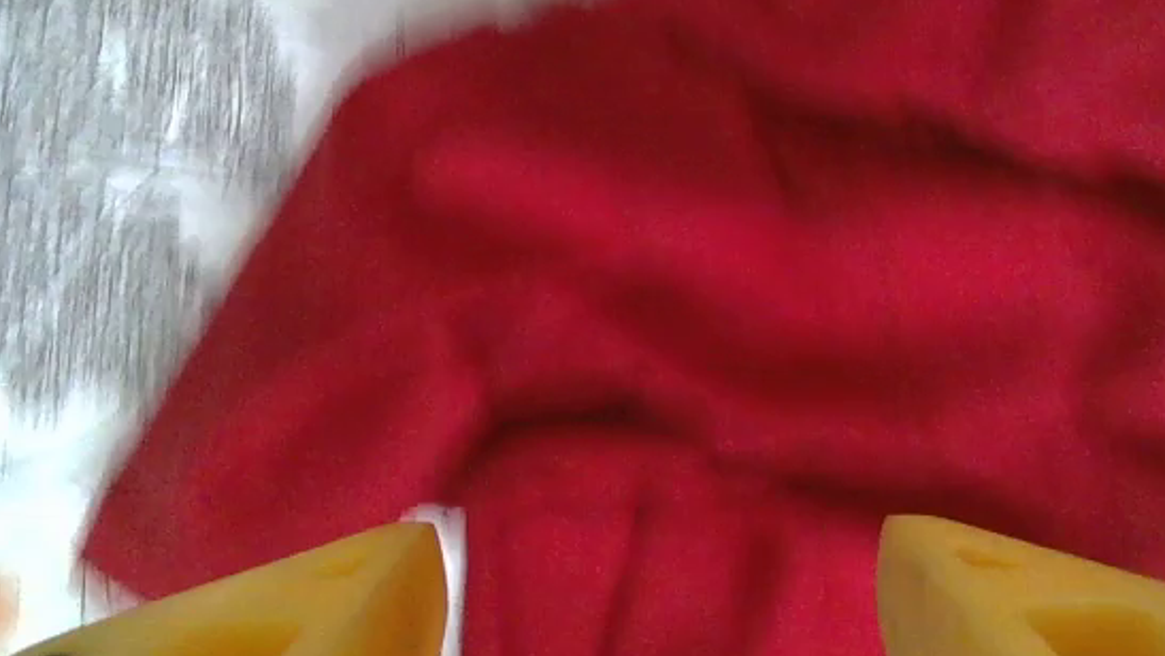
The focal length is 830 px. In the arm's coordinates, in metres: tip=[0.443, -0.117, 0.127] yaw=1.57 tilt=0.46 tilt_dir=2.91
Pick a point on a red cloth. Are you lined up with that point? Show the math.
Red cloth: pixel (916, 207)
Spot straight below the gripper: (610, 400)
Offset right in the image ≈ 0.072 m
Offset up in the image ≈ 0.044 m
Image right, in the arm's axes = (cos(yaw), sin(yaw)) = (cos(1.57), sin(1.57)) = (0.001, 1.000)
Image up, in the arm's axes = (-sin(yaw), cos(yaw)) = (-1.000, 0.001)
Move = offset right * image right + offset up * image up = 0.072 * (0.001, 1.000) + 0.044 * (-1.000, 0.001) = (-0.044, 0.072) m
Goal = tip + move = (0.443, -0.117) + (-0.044, 0.072) = (0.399, -0.045) m
Length of the move = sqrt((-0.044)^2 + 0.072^2) = 0.084 m
Lined up (within 0.02 m)? 0.084 >= 0.02, so no
